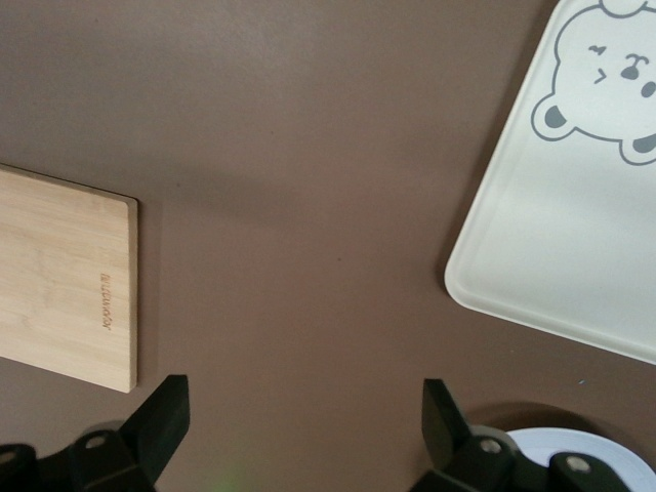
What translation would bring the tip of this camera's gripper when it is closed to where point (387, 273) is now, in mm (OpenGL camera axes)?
(64, 41, -211)

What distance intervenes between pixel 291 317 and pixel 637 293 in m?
0.315

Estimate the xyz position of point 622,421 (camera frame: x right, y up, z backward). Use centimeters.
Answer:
(29.1, -17.1, -39.3)

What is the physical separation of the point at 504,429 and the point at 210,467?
366 mm

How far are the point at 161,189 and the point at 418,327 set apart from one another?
0.927 ft

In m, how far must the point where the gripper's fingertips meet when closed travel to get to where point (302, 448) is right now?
0.356

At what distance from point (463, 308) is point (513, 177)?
12.7cm

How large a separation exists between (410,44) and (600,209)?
8.01 inches

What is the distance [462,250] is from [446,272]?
0.079 ft

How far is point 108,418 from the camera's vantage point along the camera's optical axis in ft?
1.663

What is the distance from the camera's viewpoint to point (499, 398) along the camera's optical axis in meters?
0.405

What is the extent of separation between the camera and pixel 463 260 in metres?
0.355

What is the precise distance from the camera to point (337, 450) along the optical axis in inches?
18.34

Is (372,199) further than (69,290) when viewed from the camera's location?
No

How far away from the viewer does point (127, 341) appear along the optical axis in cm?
43.8

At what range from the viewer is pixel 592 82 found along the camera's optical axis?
0.959ft

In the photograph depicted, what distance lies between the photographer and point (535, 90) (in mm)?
300

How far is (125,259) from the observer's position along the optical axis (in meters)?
0.397

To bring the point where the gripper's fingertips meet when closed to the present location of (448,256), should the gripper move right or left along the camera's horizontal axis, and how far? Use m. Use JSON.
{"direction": "right", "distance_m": 0.117}

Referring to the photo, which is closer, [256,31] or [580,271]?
[256,31]

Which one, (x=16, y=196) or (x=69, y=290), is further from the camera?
(x=69, y=290)

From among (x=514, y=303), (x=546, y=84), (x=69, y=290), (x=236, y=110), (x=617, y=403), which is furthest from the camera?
(x=69, y=290)

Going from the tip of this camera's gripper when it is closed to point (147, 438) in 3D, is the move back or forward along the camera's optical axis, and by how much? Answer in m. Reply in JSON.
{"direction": "back", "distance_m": 0.047}

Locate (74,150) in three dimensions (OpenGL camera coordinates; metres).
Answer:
(-0.246, 0.096, -0.377)

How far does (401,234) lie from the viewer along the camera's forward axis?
359mm

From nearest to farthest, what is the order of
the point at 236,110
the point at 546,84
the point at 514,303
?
the point at 546,84, the point at 236,110, the point at 514,303

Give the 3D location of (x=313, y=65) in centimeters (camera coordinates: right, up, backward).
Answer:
(-1.5, 14.9, -31.8)
